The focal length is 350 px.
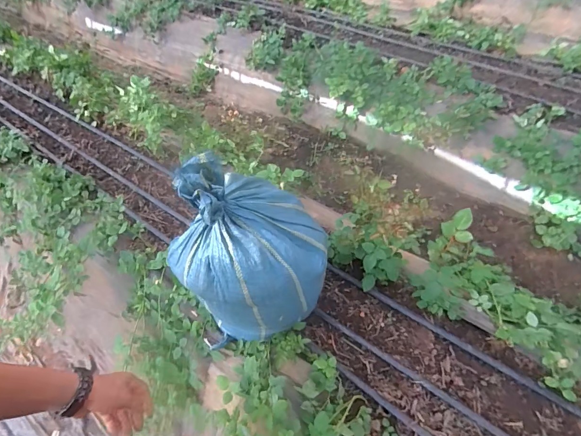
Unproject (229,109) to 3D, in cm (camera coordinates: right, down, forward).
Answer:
(-36.7, -65.1, 205.9)

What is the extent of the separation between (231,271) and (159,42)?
201.9 centimetres

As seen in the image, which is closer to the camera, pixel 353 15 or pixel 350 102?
pixel 350 102

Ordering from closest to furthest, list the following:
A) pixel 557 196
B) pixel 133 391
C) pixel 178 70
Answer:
pixel 133 391, pixel 557 196, pixel 178 70

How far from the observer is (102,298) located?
4.054ft

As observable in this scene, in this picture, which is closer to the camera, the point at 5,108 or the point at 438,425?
the point at 438,425

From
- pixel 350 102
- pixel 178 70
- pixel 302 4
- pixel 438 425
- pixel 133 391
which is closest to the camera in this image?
pixel 133 391

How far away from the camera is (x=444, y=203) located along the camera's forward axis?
169.3 cm

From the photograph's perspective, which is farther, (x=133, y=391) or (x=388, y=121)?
(x=388, y=121)

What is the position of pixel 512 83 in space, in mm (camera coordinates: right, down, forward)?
(1197, -729, 1912)

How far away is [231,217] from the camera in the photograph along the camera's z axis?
1.952 feet

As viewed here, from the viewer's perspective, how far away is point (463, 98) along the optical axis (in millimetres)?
1758

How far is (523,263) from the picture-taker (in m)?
1.490

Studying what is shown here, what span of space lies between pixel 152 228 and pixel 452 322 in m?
1.012

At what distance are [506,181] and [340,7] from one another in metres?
1.518

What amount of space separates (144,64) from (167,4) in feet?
1.414

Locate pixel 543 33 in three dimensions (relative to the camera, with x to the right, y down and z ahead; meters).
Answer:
(1.570, -1.149, 2.206)

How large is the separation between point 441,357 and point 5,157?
170.5cm

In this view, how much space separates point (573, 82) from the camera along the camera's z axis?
1877 mm

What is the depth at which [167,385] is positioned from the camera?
0.997 meters

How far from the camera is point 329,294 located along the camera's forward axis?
108.4 centimetres

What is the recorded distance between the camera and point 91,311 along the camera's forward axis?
1.252 meters

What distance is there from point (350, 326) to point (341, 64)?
4.868 ft
